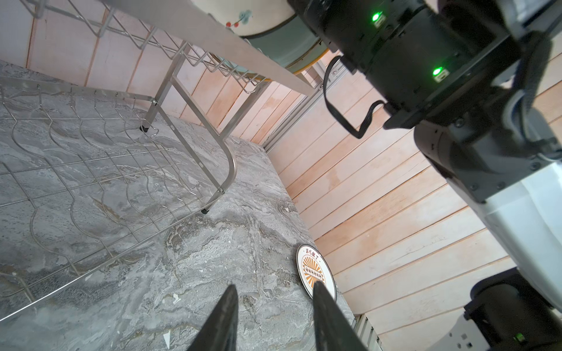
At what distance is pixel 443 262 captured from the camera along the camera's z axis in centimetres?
56.9

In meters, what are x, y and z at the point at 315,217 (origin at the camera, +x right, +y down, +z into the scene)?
(0.155, 0.140, 0.773)

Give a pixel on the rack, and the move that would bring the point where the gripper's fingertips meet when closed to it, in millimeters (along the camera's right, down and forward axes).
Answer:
(121, 170), offset (-283, -66, 265)

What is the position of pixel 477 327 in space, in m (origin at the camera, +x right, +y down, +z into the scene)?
(0.269, 0.185, 0.261)

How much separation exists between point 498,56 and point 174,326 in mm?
422

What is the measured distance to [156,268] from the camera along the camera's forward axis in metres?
0.310

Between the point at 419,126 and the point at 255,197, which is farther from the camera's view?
the point at 255,197

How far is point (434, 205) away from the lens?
58.4 cm

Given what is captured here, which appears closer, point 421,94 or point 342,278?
point 421,94

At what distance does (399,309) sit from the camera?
0.621 meters

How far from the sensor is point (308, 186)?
2.599ft

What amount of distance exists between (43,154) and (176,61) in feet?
0.810

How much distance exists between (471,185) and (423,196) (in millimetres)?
550

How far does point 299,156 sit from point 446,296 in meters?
0.617

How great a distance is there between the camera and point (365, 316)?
0.662 m

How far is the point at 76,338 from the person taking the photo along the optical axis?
0.217 metres

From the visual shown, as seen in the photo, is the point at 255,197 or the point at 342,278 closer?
the point at 255,197

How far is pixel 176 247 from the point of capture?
352 mm
